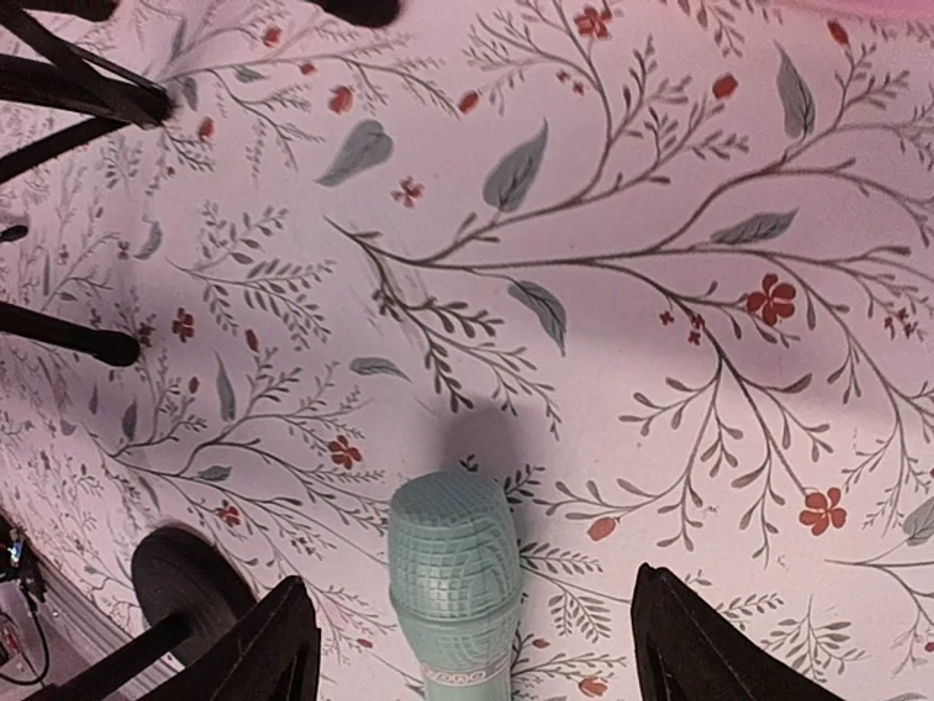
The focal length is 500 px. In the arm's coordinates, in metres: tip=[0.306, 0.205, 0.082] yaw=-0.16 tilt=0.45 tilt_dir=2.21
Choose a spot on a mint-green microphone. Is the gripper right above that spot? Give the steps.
Mint-green microphone: pixel (456, 580)
Where the gripper would land: (546, 473)
Offset right in the picture ≈ -0.017 m
Offset up in the picture ≈ -0.019 m
Picture right, in the arm's axes = (cos(yaw), sin(yaw)) = (cos(-0.16), sin(-0.16)) = (0.987, -0.159)
Picture up, in the arm's axes = (-sin(yaw), cos(yaw)) = (0.159, 0.987)
Move = offset right × picture right + offset up × picture up = -0.017 × (0.987, -0.159) + (-0.019) × (0.159, 0.987) = (-0.020, -0.016) m
Target = tip + move = (0.306, 0.205) + (-0.020, -0.016) = (0.286, 0.189) m
Length of the move = √((-0.020)² + (-0.016)²) = 0.026 m
Lined up (within 0.02 m)? 0.026 ≥ 0.02, so no
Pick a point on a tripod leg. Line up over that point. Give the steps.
Tripod leg: pixel (114, 349)
Where the gripper would land: (546, 473)
Offset right in the picture ≈ -0.215 m
Offset up in the picture ≈ 0.039 m
Picture right, in the arm's axes = (cos(yaw), sin(yaw)) = (cos(-0.16), sin(-0.16)) = (0.987, -0.159)
Picture up, in the arm's axes = (-sin(yaw), cos(yaw)) = (0.159, 0.987)
Move = offset right × picture right + offset up × picture up = -0.215 × (0.987, -0.159) + 0.039 × (0.159, 0.987) = (-0.206, 0.073) m
Target = tip + move = (0.306, 0.205) + (-0.206, 0.073) = (0.100, 0.278) m
Length of the move = √((-0.206)² + 0.073²) = 0.219 m
Lined up before moving (within 0.02 m)? 0.219 ≥ 0.02, so no
